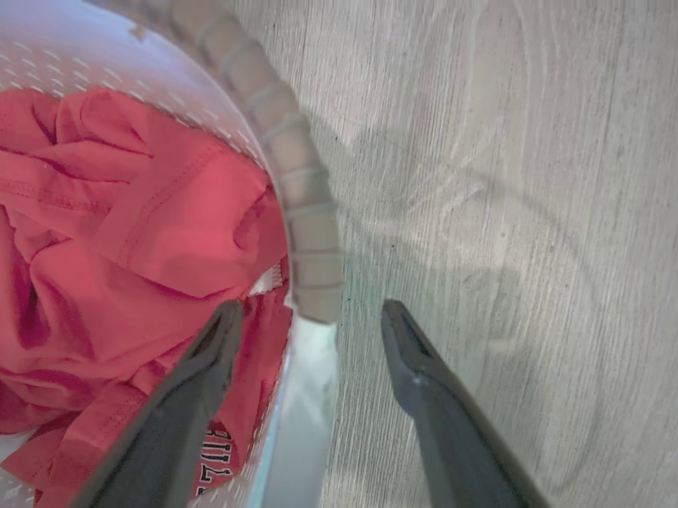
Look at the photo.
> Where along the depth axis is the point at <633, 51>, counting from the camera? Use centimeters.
21.2 cm
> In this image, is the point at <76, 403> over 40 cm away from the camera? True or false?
false
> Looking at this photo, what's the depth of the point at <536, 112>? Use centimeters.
21.4 cm
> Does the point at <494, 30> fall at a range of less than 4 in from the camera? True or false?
false
